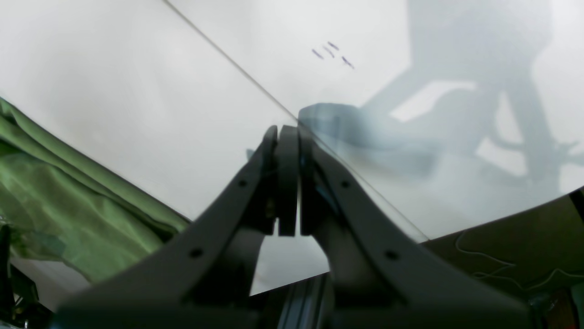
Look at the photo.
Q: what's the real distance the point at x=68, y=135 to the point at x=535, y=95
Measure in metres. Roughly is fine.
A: about 0.29 m
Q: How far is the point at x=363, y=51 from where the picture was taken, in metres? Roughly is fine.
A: about 0.11 m
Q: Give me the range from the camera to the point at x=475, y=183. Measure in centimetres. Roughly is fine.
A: about 13 cm
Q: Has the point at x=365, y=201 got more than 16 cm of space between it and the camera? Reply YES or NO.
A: NO
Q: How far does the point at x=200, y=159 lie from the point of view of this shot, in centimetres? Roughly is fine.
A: about 17 cm
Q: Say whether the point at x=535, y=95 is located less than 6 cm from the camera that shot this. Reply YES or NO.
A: NO
